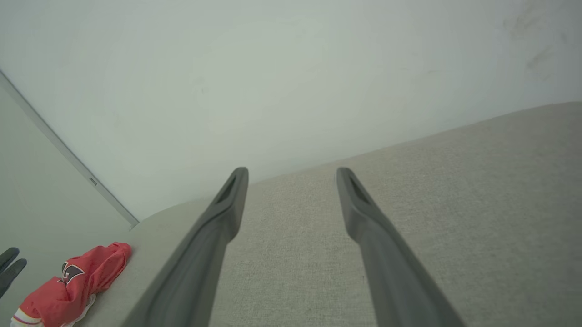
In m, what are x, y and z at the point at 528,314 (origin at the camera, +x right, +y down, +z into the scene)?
(0.181, 0.116, 0.153)

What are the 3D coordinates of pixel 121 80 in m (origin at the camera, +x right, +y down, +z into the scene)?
(-0.511, -0.247, 0.658)

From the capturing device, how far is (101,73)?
0.662 metres

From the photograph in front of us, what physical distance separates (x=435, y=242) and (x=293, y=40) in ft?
1.598

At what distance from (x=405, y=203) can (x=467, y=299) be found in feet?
0.409

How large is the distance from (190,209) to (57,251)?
629 millimetres

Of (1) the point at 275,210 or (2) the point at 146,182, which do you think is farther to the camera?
(2) the point at 146,182

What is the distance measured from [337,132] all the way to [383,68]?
18.8 cm

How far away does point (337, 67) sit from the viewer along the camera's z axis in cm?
52.4

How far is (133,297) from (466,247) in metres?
0.481

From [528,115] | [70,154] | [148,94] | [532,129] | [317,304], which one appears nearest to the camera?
[317,304]

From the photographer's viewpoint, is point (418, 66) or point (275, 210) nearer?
point (275, 210)

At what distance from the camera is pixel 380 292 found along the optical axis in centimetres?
6.3

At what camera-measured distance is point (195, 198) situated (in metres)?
0.855

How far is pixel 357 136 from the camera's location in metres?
0.600

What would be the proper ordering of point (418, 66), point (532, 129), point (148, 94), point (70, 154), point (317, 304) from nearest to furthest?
point (317, 304) → point (532, 129) → point (418, 66) → point (148, 94) → point (70, 154)

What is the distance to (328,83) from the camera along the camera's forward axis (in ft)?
1.792

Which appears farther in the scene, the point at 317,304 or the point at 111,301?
the point at 111,301

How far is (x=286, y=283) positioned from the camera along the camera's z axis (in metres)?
0.263

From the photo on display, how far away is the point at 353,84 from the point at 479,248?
0.428 meters

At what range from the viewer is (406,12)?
0.445 metres

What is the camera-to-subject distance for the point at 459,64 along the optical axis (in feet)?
1.541

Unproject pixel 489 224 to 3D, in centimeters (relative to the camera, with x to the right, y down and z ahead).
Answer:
(20.6, 6.6, 22.1)
